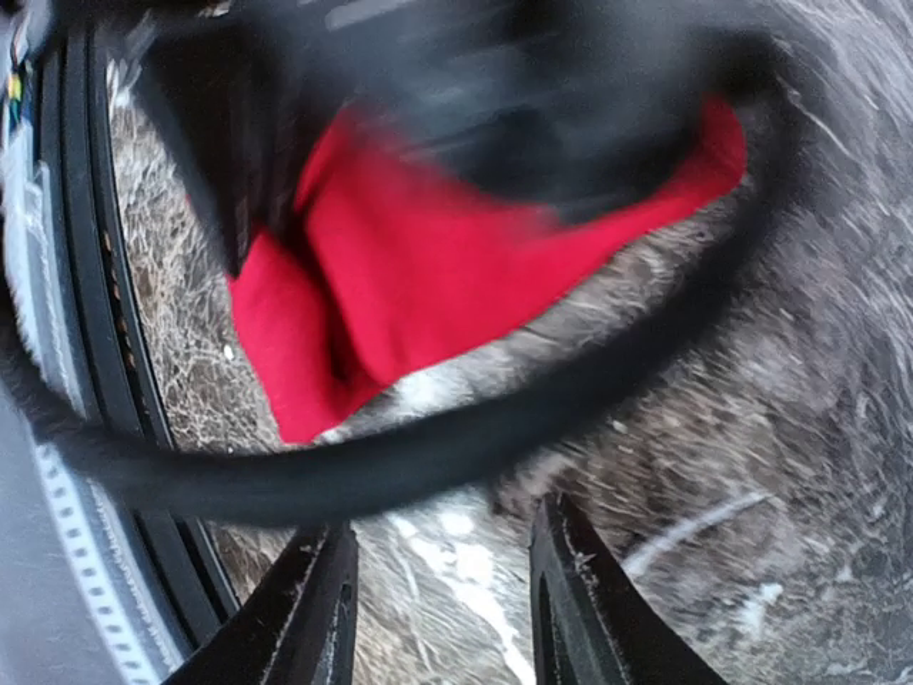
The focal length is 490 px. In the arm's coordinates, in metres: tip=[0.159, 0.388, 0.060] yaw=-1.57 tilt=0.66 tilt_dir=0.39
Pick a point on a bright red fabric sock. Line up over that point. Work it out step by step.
Bright red fabric sock: at (404, 270)
Where the gripper would land: (500, 456)
Error right in the picture ≈ -0.025 m
Error up in the picture ≈ 0.049 m
Picture right, in the arm's axes = (cos(yaw), sin(yaw)) = (cos(-1.57), sin(-1.57)) = (0.001, -1.000)
Picture up, in the arm's axes = (-sin(yaw), cos(yaw)) = (1.000, 0.001)
Move = error right × picture right + error up × picture up = -0.025 × (0.001, -1.000) + 0.049 × (1.000, 0.001) = (0.049, 0.025) m
Goal = tip + move = (0.159, 0.388) + (0.049, 0.025) = (0.208, 0.413) m
Distance to move = √(0.049² + 0.025²) = 0.055 m
Lined up already (within 0.02 m)? 0.055 ≥ 0.02, so no
